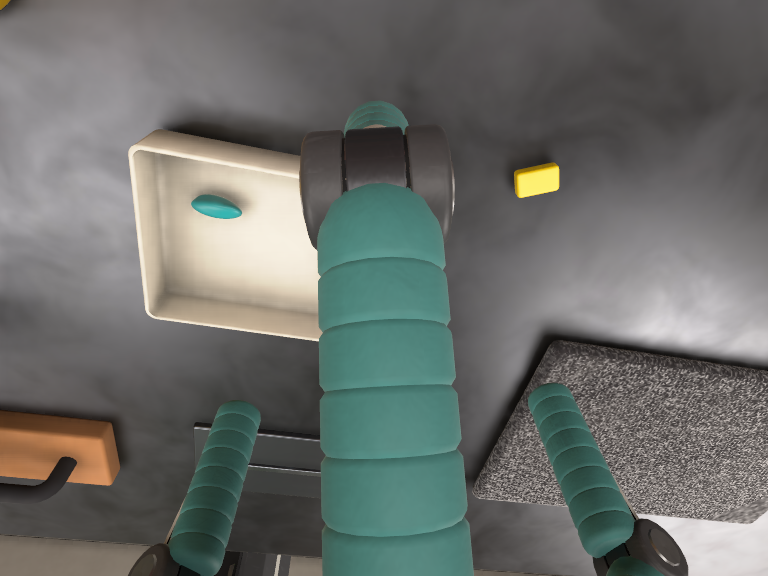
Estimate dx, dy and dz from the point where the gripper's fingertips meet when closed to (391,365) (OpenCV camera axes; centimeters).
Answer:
(-0.1, -0.7, -9.2)

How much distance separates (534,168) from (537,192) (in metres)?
0.01

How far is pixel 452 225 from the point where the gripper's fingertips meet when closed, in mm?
140

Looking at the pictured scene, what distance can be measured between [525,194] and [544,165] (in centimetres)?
1.7

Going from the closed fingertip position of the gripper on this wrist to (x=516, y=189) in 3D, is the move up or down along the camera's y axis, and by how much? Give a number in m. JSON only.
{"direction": "up", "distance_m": 0.066}

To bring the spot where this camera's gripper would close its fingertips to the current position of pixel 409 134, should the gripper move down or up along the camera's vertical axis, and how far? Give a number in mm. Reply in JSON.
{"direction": "up", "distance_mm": 30}

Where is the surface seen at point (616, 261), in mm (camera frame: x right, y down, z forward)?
(140, -16, 274)

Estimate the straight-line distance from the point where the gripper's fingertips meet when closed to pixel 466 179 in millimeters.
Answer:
138

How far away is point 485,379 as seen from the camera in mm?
328

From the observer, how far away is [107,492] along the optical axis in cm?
39.5

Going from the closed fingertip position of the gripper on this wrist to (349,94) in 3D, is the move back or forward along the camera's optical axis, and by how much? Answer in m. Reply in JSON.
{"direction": "forward", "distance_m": 0.085}

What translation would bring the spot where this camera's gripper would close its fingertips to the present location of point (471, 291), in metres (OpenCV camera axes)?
(0.053, -0.011, 0.152)

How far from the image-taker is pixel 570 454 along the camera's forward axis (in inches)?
4.83

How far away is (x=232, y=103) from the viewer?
21.8cm

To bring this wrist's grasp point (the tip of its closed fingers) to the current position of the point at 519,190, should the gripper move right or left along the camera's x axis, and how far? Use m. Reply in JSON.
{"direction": "right", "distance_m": 0.070}

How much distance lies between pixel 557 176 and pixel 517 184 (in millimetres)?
20

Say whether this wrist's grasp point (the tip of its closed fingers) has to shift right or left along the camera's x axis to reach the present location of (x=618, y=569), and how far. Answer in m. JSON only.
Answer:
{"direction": "right", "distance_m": 0.051}

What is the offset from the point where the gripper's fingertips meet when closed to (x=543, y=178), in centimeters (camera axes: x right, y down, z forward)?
(8.1, -7.0, 10.3)

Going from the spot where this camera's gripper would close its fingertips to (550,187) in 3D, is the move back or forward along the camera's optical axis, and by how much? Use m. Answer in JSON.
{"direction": "forward", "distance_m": 0.105}

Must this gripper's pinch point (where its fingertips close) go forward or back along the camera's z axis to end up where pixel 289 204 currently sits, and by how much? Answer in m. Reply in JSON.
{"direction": "forward", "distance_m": 0.113}
